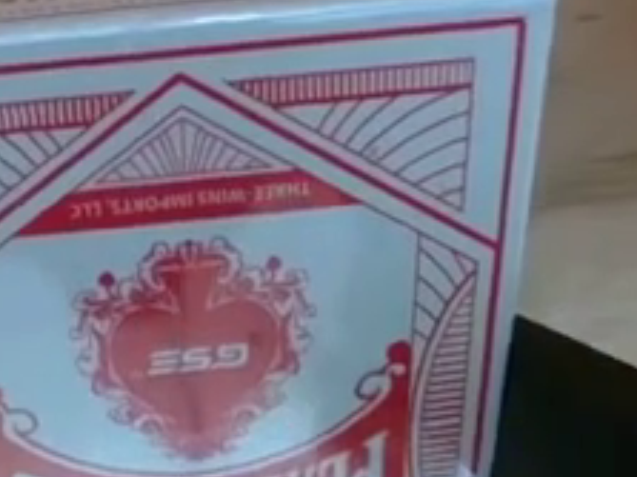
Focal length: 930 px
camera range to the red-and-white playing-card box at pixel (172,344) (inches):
3.4
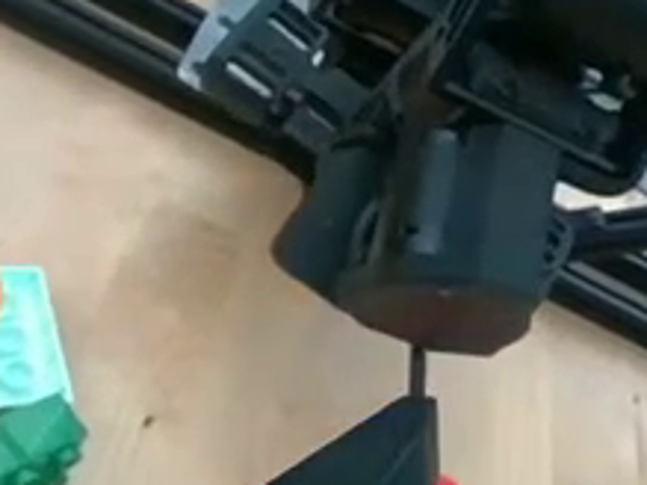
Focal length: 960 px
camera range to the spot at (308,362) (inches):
18.1
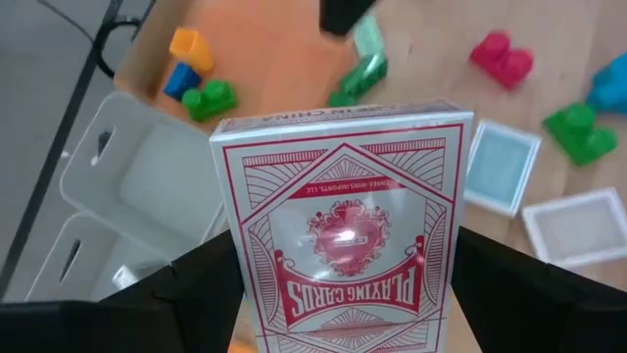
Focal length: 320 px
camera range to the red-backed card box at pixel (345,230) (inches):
3.5
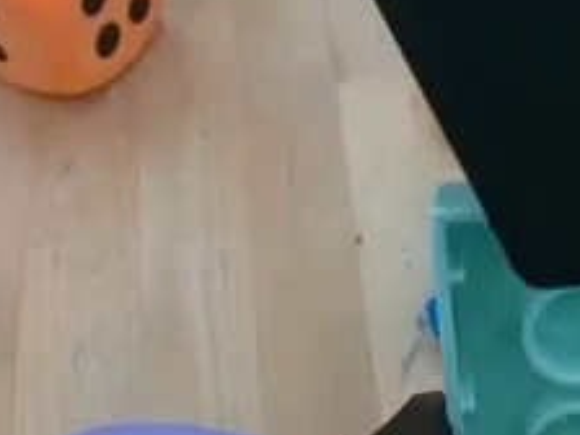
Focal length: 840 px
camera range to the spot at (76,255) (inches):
15.2
